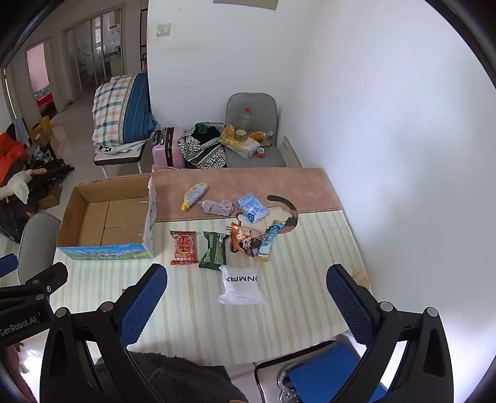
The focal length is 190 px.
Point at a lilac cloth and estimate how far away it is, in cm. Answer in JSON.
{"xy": [216, 206], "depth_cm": 61.3}
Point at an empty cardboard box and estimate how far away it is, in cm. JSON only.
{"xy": [108, 217], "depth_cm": 55.8}
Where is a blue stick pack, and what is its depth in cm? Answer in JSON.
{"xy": [268, 240], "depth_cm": 59.3}
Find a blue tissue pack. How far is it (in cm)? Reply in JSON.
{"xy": [253, 207], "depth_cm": 64.3}
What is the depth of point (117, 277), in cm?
46.4
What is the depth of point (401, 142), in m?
0.409
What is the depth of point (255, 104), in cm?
121.2
